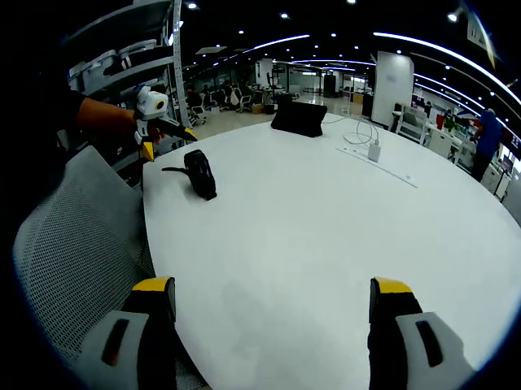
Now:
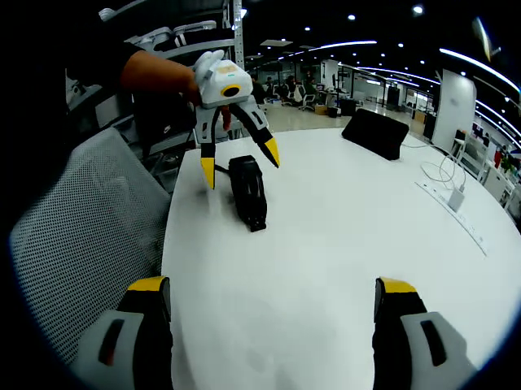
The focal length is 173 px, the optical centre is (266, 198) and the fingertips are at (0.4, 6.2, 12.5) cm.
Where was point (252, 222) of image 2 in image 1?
[207, 194]
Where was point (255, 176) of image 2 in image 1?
[203, 161]
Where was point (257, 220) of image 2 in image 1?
[210, 192]
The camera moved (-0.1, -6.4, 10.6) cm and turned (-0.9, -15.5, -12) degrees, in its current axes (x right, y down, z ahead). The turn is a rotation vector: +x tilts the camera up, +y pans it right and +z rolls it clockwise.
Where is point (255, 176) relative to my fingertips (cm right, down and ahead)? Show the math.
In image 1: (203, 161)
Lens distortion: too large to triangulate
Depth by eye ≈ 24.1 cm
Right of the camera = (x - centre x) · depth / focal length = (255 - 266) · 24.1 / 173 = -1.5 cm
Down from the camera = (y - centre y) · depth / focal length = (176 - 198) · 24.1 / 173 = -3.1 cm
Offset = (right, down, depth) - fingertips = (-1.5, -3.1, 24.1) - (0.4, 6.2, 12.5) = (-1.9, -9.3, 11.6) cm
Between the fingers? no
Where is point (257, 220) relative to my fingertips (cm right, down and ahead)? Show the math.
In image 1: (210, 192)
Lens distortion: small
With the camera's turn undone = (210, 192) rotated by (0.9, 15.5, 12) degrees = (261, 183)
Parallax in y = 183 - 220 = -37 px
Pixels from centre = 183 - 198 = -15 px
Depth = (focal length · move down - pixels from centre · move ahead) / parallax = (173 · (-6.4) - (-15) · 10.6) / (-37) = (-1107.2 - (-159)) / (-37) = -948.2 / (-37) = 25.6 cm
Right of the camera = (x - centre x) · depth / focal length = (257 - 266) · 25.6 / 173 = -1.3 cm
Down from the camera = (y - centre y) · depth / focal length = (220 - 198) · 25.6 / 173 = 3.3 cm
Offset = (right, down, depth) - fingertips = (-1.3, 3.3, 25.6) - (0.4, 6.2, 12.5) = (-1.7, -2.9, 13.1) cm
Between the fingers? no
